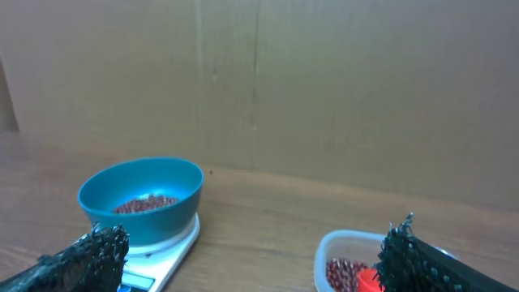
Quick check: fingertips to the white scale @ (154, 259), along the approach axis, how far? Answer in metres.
~0.182 metres.
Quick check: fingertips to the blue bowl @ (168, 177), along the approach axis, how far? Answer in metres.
~0.325 metres.
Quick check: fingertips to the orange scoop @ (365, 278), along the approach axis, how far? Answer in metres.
~0.137 metres.
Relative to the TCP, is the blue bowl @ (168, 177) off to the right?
Nope.
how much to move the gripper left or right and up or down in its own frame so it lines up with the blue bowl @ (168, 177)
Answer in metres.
0.159 metres to the left / 0.173 metres down.
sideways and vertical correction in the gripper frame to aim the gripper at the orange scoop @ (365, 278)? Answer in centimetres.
12.2 centimetres to the right / 19.1 centimetres down.
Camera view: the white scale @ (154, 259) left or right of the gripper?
Left.
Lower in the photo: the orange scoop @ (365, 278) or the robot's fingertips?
The orange scoop @ (365, 278).
